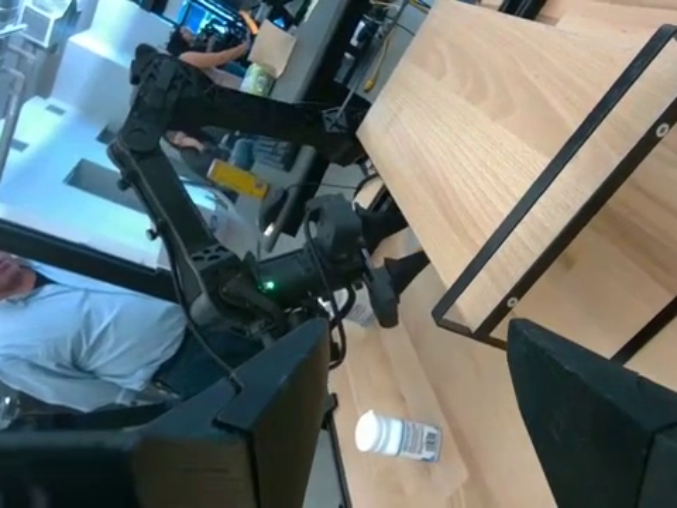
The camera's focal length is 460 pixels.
How wide is the white bottle located at (388, 436) from the gripper's point of view? Use cm. -> 3.7
Along whichever side is longest, how long is the white bottle located at (388, 436)? Use cm. -> 9.5
please estimate depth for the white bottle located at (388, 436)
Use cm. -> 46.6
